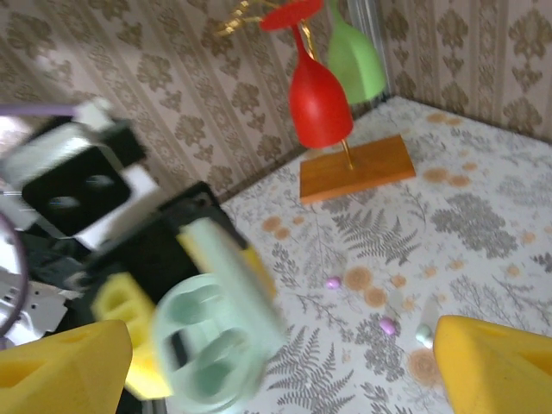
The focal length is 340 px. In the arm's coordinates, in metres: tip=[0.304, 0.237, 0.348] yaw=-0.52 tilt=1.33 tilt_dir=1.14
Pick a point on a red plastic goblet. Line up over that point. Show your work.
Red plastic goblet: at (319, 103)
Where the gripper would land: below the picture
Offset right in the picture ≈ 0.020 m
Offset up in the picture ≈ 0.361 m
Picture right, in the arm's axes = (cos(yaw), sin(yaw)) = (cos(-0.52), sin(-0.52)) = (0.868, -0.497)
Picture up, in the arm's axes = (-sin(yaw), cos(yaw)) = (0.497, 0.868)
Move = offset right × picture right + offset up × picture up = 0.020 × (0.868, -0.497) + 0.361 × (0.497, 0.868) = (0.197, 0.303) m
Target = tip + move = (0.304, 0.237) + (0.197, 0.303) = (0.501, 0.540) m
Distance to move = √(0.197² + 0.303²) = 0.361 m
Lined up before the move (within 0.02 m)? 0.361 ≥ 0.02, so no
